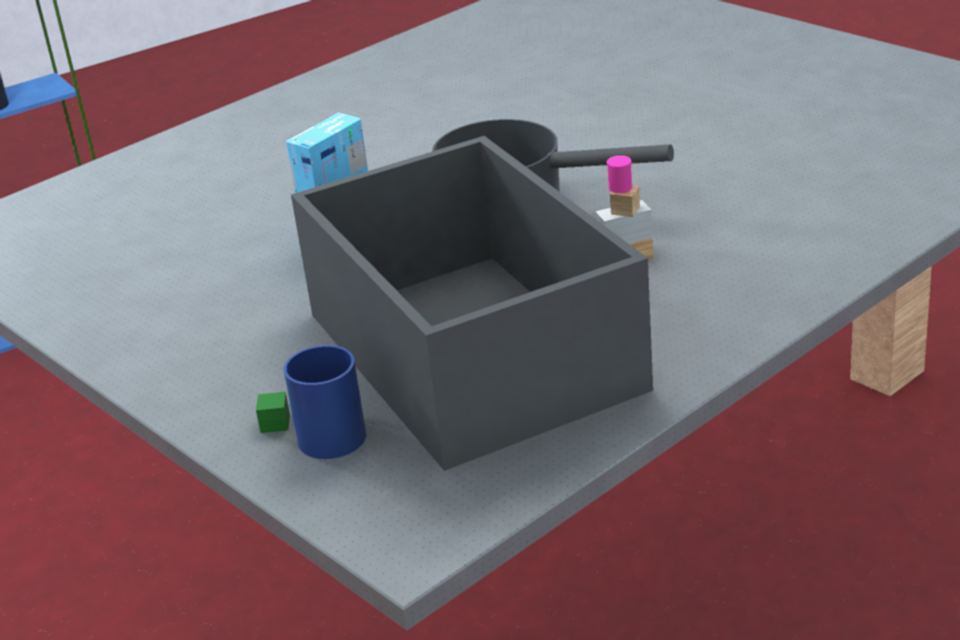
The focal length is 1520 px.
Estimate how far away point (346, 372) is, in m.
1.605
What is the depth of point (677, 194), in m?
2.085
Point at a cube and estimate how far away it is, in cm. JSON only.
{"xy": [625, 202], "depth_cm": 189.3}
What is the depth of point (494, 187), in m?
1.893
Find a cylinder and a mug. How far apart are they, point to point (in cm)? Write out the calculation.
Cylinder: at (619, 174), depth ≈ 187.9 cm
Mug: at (327, 403), depth ≈ 160.5 cm
Offset in the image plane ≈ 42.7 cm
Depth offset = 187.9 - 160.5 = 27.4 cm
Straight-line distance = sqrt(offset in the image plane^2 + depth offset^2) = sqrt(42.7^2 + 27.4^2) = 50.7 cm
